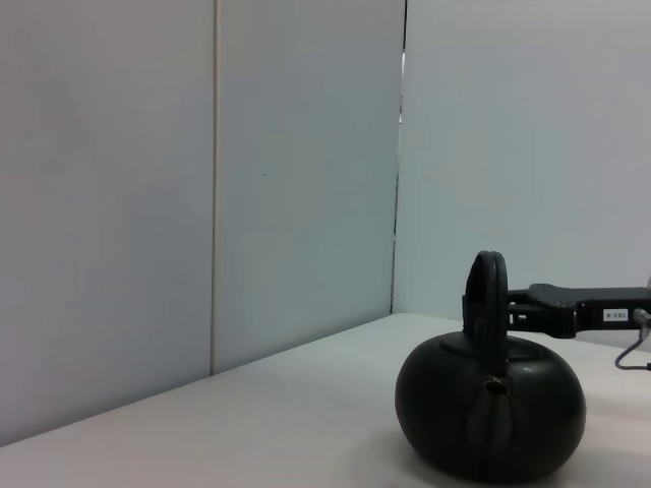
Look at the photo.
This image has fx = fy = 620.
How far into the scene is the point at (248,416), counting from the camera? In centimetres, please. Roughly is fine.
54

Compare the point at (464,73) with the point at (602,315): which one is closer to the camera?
point at (602,315)

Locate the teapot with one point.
(488,408)

